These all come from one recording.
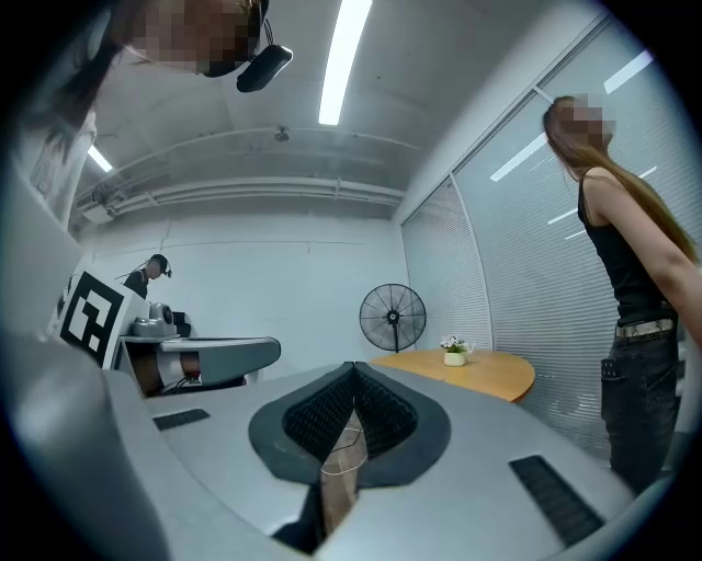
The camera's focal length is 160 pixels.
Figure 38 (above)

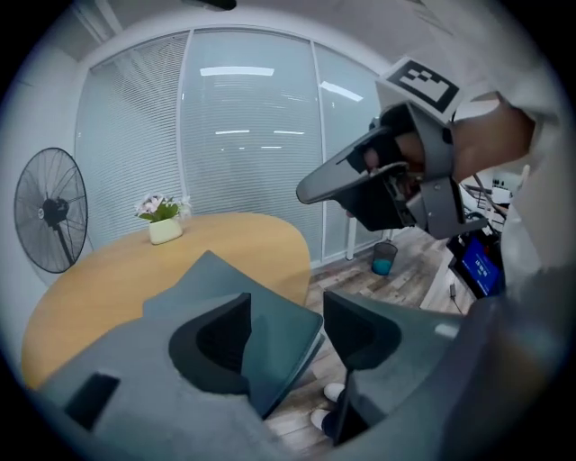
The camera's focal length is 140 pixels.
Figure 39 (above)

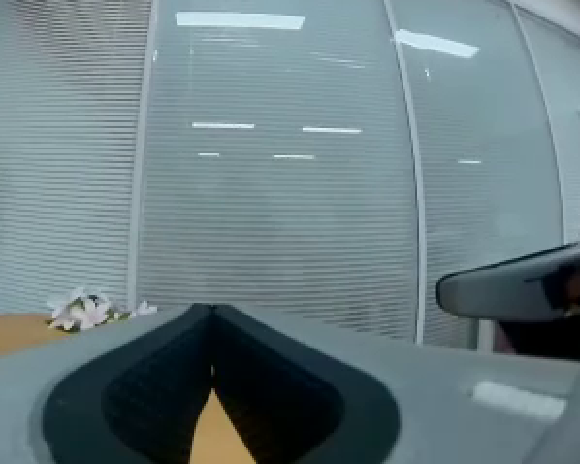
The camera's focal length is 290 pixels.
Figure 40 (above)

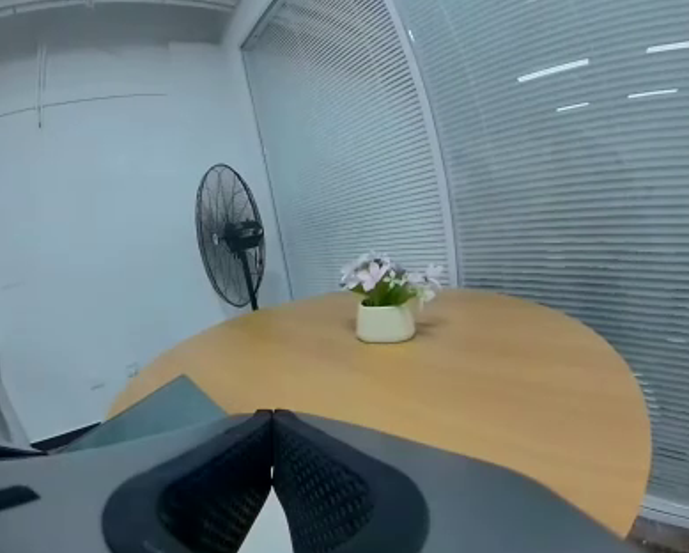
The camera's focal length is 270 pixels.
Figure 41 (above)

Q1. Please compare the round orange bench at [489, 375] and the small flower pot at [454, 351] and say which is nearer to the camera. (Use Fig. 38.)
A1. the round orange bench

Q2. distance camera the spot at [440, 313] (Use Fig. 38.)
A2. 1.62 m

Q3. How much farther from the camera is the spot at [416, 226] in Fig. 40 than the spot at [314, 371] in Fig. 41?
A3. 0.74 m

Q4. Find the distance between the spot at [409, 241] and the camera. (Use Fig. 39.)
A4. 1.90 m

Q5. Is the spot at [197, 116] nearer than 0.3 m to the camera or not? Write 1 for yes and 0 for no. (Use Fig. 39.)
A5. 0

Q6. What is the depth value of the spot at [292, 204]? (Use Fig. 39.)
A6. 1.12 m

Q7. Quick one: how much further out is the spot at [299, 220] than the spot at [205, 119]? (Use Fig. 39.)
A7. 0.50 m

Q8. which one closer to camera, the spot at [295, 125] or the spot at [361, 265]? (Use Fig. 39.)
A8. the spot at [295, 125]

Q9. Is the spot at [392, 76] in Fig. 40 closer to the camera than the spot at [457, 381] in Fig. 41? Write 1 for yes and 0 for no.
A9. 0

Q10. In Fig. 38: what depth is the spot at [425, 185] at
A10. 1.79 m

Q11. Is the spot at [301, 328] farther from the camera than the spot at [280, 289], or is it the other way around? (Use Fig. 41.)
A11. the spot at [280, 289]

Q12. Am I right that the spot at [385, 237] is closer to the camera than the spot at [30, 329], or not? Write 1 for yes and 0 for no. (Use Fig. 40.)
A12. 0

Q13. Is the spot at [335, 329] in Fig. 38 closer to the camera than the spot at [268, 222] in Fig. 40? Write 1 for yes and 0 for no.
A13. 0

